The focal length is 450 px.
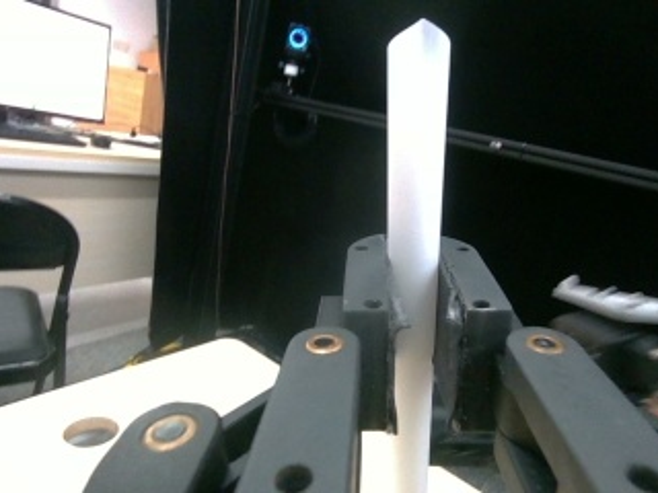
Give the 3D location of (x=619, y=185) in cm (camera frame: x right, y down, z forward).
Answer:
(69.1, -14.4, 99.9)

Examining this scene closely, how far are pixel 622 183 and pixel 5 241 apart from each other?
50.93 inches

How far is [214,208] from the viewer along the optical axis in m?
1.568

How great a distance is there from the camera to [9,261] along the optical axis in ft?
2.918

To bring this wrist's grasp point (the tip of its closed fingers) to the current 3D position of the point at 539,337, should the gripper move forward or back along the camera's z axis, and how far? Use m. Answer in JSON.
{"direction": "back", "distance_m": 0.039}

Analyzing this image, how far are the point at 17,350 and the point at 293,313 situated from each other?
884 mm

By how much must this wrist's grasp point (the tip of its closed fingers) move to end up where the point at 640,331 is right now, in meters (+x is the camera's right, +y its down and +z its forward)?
(0.137, 0.037, 0.100)

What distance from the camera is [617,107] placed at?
0.984 meters

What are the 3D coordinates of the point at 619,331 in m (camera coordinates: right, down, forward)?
(0.145, 0.043, 0.210)

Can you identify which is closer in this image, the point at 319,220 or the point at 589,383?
the point at 589,383

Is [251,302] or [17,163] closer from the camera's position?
[17,163]

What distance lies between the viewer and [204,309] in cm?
166.2

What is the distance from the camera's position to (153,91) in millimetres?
4246

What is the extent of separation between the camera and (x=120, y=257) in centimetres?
173.1

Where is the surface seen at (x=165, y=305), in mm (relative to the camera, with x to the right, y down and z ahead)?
(-549, 198, 1551)

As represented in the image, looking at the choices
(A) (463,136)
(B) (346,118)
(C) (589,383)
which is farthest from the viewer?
(B) (346,118)

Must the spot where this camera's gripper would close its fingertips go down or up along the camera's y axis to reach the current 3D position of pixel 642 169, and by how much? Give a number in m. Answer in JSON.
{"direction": "up", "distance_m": 0.182}

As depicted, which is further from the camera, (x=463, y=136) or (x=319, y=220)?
(x=319, y=220)

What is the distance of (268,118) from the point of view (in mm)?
1620

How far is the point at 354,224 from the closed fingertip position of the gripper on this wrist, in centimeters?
136.0

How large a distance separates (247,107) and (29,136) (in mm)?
706

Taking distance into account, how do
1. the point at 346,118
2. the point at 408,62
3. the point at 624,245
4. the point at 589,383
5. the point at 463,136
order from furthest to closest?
the point at 346,118, the point at 463,136, the point at 624,245, the point at 408,62, the point at 589,383

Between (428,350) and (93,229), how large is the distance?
67.99 inches

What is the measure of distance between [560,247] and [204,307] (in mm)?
1205

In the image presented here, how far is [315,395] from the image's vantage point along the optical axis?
0.060 metres

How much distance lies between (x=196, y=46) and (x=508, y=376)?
4.856 ft

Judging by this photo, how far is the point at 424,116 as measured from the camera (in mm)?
88
